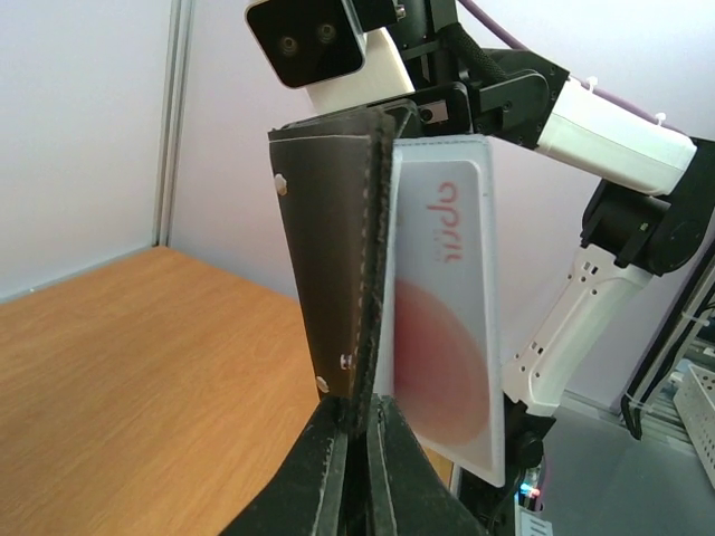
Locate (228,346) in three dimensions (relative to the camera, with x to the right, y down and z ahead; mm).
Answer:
(-201, 131, 698)

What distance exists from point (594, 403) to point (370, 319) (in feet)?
2.873

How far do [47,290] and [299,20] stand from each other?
0.728 meters

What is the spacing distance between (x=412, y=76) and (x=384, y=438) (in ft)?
0.805

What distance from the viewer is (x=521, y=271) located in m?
0.783

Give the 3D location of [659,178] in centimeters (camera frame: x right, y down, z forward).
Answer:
(26.1, -7.4, 37.0)

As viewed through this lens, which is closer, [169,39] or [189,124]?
[169,39]

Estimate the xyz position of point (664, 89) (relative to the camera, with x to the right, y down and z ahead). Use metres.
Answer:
(0.453, -0.255, 0.632)

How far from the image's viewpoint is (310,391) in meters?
0.652

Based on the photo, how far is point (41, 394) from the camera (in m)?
0.525

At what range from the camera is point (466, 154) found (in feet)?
0.376

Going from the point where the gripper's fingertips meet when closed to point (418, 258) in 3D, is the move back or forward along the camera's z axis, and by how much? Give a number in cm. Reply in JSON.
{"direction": "forward", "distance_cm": 3.7}

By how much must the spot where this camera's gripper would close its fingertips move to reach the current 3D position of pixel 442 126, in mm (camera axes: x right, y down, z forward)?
(43, -101, 116)

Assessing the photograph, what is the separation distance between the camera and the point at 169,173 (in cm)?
92.7

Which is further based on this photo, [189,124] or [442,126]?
[189,124]

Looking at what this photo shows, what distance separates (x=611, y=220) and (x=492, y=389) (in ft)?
1.197

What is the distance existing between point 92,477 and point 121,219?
1.830 feet

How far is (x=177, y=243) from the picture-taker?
991mm

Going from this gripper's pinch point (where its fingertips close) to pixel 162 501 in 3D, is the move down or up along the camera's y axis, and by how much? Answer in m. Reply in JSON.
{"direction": "down", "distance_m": 0.209}

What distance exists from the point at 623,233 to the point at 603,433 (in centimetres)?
47.8

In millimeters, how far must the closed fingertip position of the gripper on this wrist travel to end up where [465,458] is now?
68

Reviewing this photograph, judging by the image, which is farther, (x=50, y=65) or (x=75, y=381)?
(x=50, y=65)

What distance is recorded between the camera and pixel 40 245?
720mm

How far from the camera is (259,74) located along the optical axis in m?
0.815

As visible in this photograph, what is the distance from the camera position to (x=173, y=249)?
953mm

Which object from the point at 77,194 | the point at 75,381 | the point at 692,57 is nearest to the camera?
the point at 75,381

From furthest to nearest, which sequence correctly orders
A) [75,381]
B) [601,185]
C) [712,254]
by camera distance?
[712,254], [75,381], [601,185]
